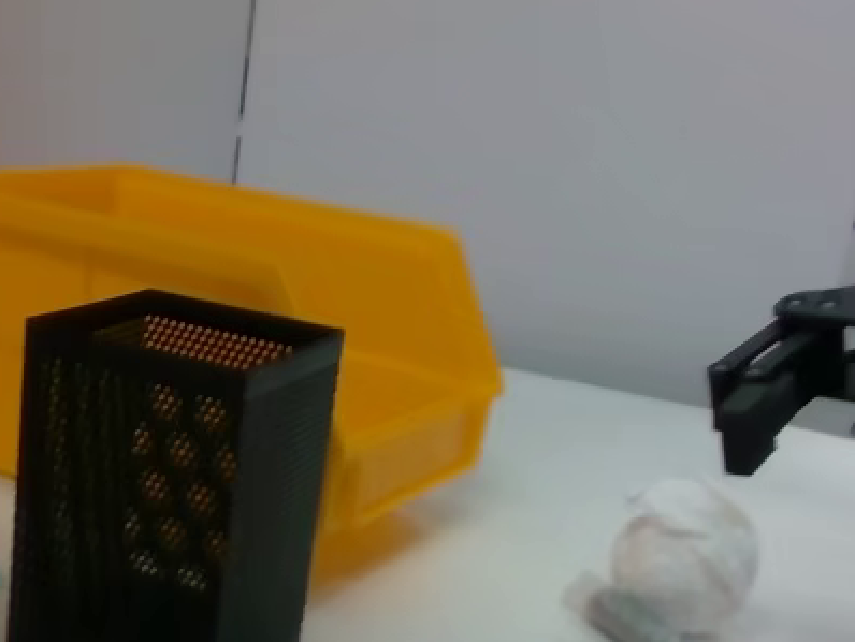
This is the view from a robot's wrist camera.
Please work out how wide the paper ball seen at (686, 557) is. A rough figure will do. Reply in plain English.
A gripper closing on the paper ball seen at (686, 557) needs an opening of about 5 centimeters.

Quick one: depth of the paper ball seen at (686, 557)? A rough figure will do. Reply in plain English.
The paper ball seen at (686, 557) has a depth from the camera of 46 centimeters.

